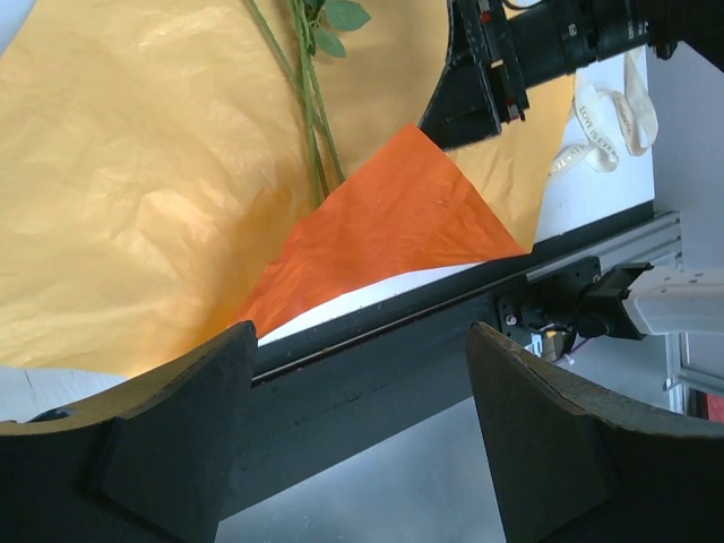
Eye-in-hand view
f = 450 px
Depth-wise, of the point at 251,515 and the point at 639,34, the nearer is the point at 639,34.
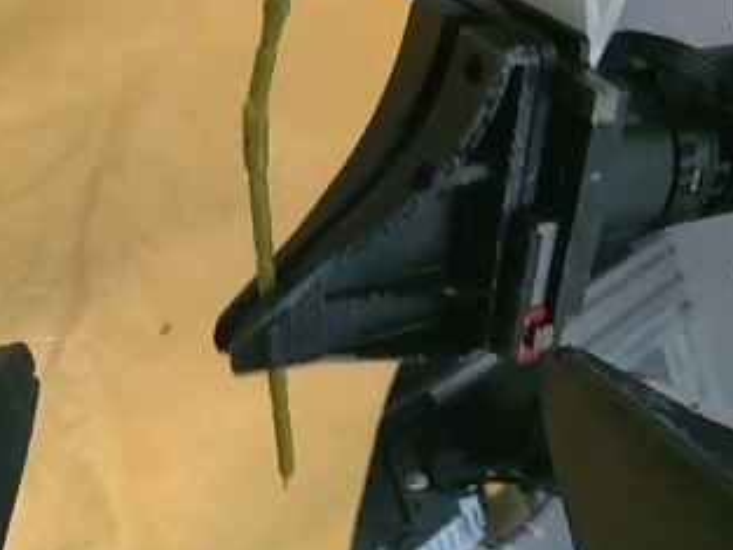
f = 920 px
Depth-wise, of the point at 610,319 and the point at 200,24, the nearer is the point at 200,24.
